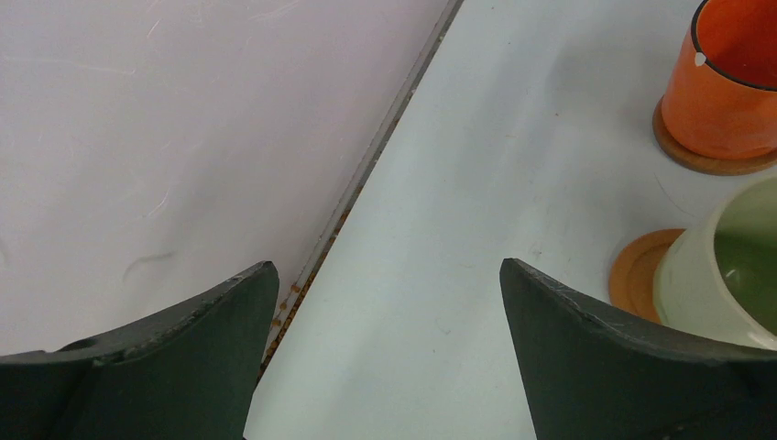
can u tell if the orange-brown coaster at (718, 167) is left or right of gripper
Right

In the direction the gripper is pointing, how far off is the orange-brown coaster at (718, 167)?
125 mm

